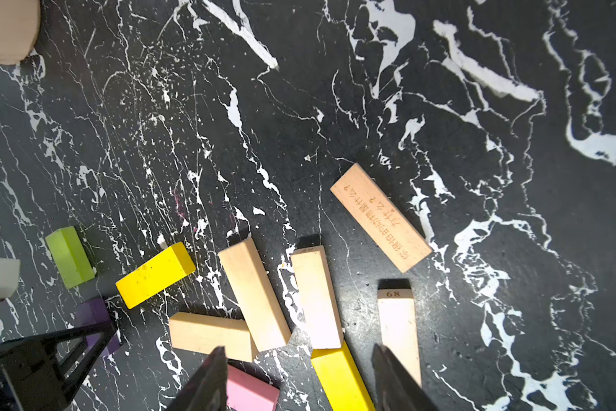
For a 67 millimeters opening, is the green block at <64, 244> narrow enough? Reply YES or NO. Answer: YES.
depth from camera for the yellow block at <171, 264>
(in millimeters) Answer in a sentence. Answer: Relative to the camera, the yellow block at <171, 264> sits at a depth of 239 millimeters.
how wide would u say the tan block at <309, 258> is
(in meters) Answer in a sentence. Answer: The width of the tan block at <309, 258> is 0.027 meters.
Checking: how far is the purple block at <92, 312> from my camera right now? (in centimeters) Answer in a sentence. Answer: The purple block at <92, 312> has a depth from the camera of 28.1 centimeters.
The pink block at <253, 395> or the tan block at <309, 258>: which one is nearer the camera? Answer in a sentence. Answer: Depth-wise, of the pink block at <253, 395> and the tan block at <309, 258>, the nearer is the tan block.
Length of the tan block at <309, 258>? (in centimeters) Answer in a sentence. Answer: The object referred to as the tan block at <309, 258> is roughly 7.8 centimeters long.
